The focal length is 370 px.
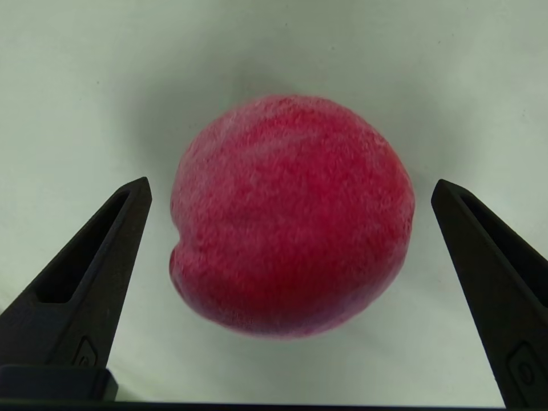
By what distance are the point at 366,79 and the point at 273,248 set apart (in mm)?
88

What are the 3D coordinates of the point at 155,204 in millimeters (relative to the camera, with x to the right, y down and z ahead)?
(-50, 0, 155)

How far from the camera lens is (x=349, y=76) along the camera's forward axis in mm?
139

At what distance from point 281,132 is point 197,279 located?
3.9 centimetres

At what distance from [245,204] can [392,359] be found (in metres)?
0.12

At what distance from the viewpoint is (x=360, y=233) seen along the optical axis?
83 millimetres

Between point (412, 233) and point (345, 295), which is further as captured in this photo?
point (412, 233)

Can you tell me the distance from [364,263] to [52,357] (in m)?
0.07

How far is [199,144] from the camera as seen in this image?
97mm

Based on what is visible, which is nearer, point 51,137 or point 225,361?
point 51,137

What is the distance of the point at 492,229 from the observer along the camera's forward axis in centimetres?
9.6

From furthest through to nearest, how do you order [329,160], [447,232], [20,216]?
[20,216] > [447,232] > [329,160]

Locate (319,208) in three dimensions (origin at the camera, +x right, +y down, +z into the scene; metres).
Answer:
(0.010, 0.001, 0.080)

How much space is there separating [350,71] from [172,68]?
68mm

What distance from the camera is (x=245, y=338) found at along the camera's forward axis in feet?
0.55

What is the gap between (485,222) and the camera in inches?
3.89

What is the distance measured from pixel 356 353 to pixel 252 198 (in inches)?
4.63

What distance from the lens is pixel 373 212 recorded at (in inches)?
3.35

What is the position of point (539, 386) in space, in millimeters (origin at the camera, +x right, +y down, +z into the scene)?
(50, 34, 71)

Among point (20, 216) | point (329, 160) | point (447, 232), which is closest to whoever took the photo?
point (329, 160)

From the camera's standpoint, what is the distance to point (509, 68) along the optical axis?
0.14m

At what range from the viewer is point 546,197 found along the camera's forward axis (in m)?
0.14
